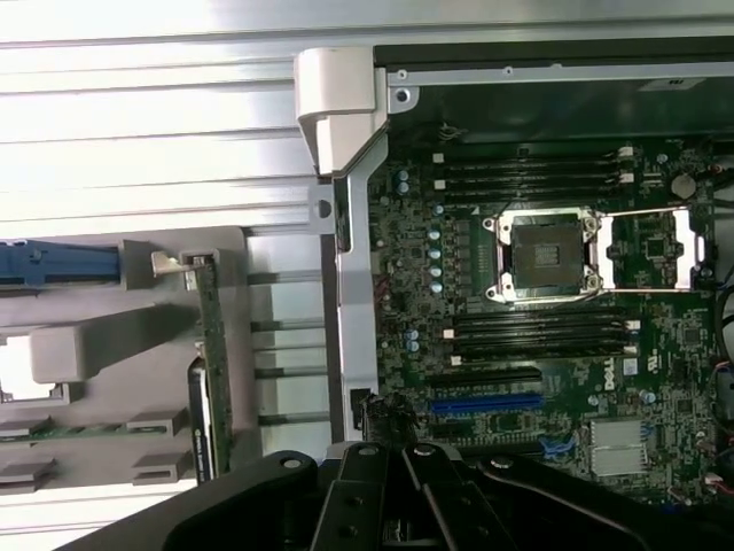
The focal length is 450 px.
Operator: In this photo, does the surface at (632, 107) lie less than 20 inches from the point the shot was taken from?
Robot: yep
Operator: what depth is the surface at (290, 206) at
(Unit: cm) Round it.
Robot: 38 centimetres
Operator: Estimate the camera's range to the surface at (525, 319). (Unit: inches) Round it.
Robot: 14 inches
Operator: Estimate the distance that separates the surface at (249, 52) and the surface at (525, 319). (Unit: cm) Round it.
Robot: 31 centimetres
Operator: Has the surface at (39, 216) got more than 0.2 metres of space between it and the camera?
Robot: yep
